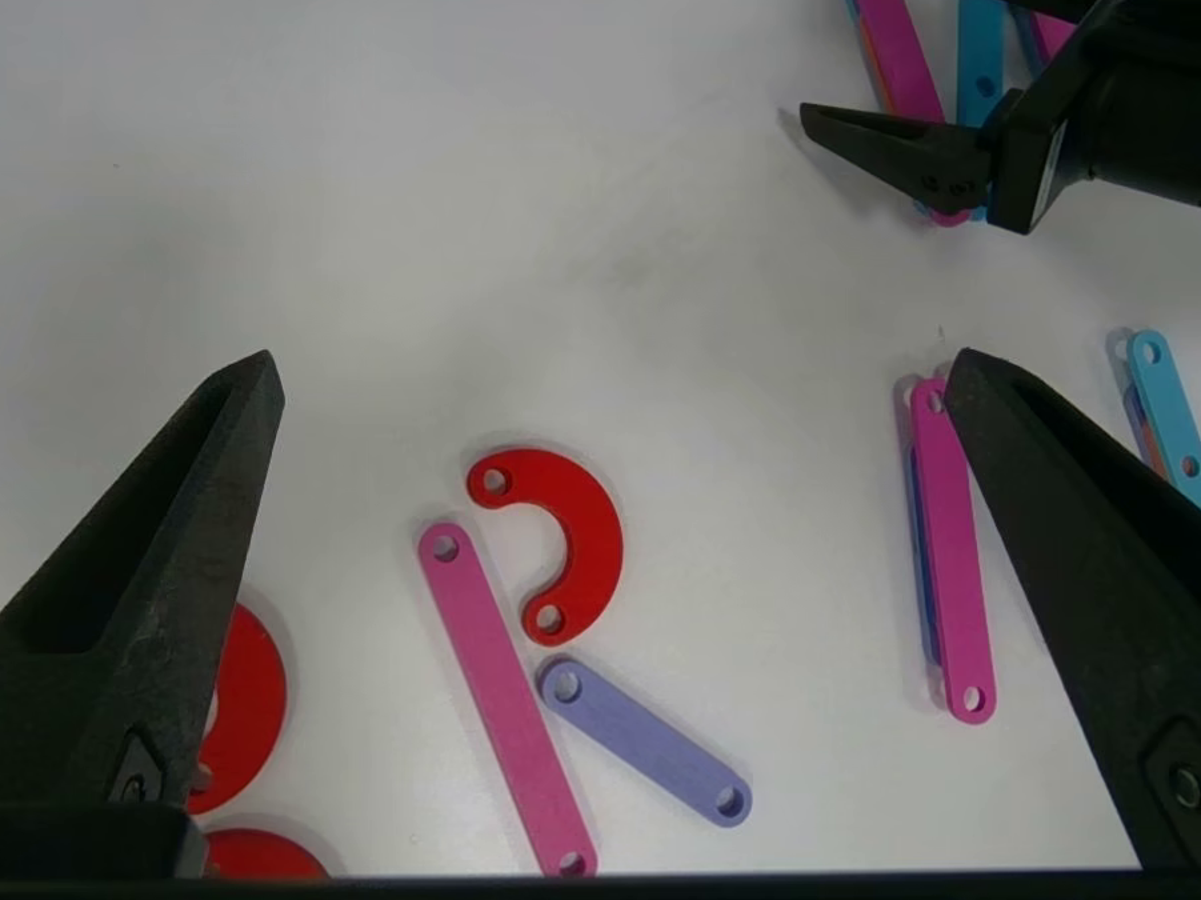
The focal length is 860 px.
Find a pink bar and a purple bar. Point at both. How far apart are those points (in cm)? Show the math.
Pink bar: pixel (505, 700), depth ≈ 28.5 cm
Purple bar: pixel (641, 743), depth ≈ 29.5 cm
Offset in the image plane ≈ 5.0 cm
Depth offset = 29.5 − 28.5 = 1.0 cm
Straight-line distance = √(offset in the image plane² + depth offset²) = √(5.0² + 1.0²) = 5.1 cm
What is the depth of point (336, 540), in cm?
28.7
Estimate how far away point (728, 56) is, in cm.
34.9
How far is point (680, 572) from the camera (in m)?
0.311
